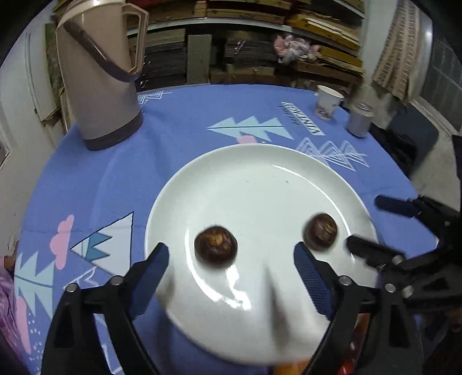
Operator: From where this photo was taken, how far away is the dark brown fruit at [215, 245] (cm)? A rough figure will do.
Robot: around 16 centimetres
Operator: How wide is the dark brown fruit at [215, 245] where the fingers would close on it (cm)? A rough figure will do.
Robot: around 4 centimetres
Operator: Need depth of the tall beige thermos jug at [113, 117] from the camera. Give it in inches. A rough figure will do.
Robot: around 10 inches
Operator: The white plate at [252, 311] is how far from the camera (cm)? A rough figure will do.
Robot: around 14 centimetres
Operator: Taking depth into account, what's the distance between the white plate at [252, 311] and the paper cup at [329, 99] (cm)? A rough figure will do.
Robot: around 47 centimetres
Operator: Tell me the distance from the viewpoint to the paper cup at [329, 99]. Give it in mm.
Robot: around 354 millimetres
